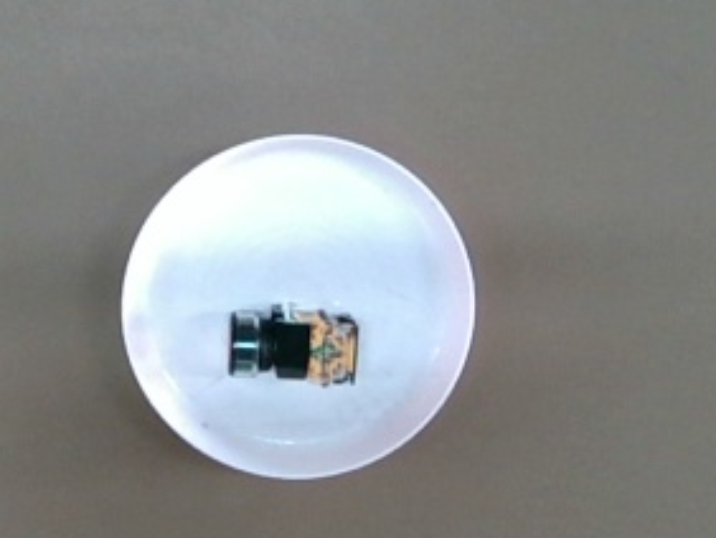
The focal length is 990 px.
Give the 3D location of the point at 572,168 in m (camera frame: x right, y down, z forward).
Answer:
(0.111, -0.053, 0.544)

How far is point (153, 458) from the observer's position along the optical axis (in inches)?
21.29

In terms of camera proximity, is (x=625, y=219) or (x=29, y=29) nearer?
(x=29, y=29)

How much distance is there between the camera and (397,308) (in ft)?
1.763

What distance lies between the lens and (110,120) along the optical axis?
0.507 meters

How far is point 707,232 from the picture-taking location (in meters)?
0.560

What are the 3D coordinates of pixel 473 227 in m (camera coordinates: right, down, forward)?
(0.060, -0.022, 0.542)

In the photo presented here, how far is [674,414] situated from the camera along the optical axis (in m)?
0.575

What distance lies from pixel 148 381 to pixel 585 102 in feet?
0.898

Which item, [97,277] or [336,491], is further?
[336,491]

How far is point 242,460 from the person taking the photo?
0.531m

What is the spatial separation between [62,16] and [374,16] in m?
0.162

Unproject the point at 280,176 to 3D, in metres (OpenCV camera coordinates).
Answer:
(-0.042, -0.049, 0.516)

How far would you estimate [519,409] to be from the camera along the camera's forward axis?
22.17 inches

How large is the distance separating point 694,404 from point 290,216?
248 millimetres

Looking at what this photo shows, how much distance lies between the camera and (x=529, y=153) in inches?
21.25

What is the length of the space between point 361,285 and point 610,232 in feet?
0.448

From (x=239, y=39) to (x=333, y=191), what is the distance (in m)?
0.093

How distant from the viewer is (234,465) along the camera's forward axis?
52.8cm

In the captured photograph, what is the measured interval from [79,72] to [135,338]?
14.4 cm
